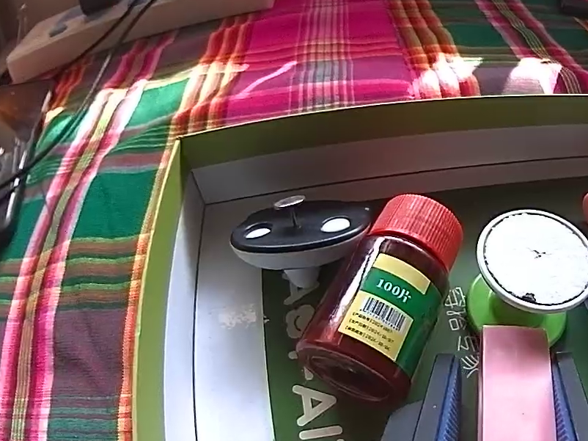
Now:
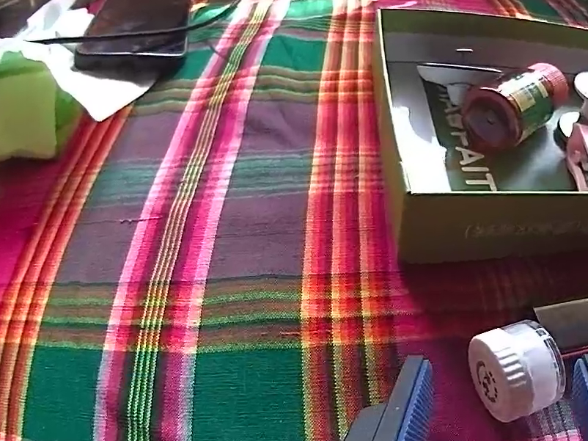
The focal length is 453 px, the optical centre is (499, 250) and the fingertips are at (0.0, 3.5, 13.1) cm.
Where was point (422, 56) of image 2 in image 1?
[265, 186]
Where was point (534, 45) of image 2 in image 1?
[441, 136]
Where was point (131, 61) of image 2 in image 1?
out of view
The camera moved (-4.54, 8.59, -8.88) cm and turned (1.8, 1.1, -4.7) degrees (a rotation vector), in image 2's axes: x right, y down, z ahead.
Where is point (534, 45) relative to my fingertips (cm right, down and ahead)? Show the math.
In image 1: (441, 136)
Lens distortion: too large to triangulate
Depth ≈ 25.5 cm
Right of the camera ≈ 2.2 cm
Down from the camera ≈ -12.5 cm
From the fingertips = (right, down, depth) - fingertips = (2.2, -12.5, 25.5) - (0.0, 3.5, 13.1) = (2.2, -16.0, 12.4) cm
Is that point where the fingertips would close? no
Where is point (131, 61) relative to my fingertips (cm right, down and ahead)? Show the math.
In image 1: out of view, so can't triangulate
Depth ≈ 17.5 cm
Right of the camera ≈ -20.8 cm
Down from the camera ≈ -10.7 cm
From the fingertips = (right, down, depth) - fingertips = (-20.8, -10.7, 17.5) - (0.0, 3.5, 13.1) = (-20.8, -14.2, 4.4) cm
Is that point where the fingertips would close? no
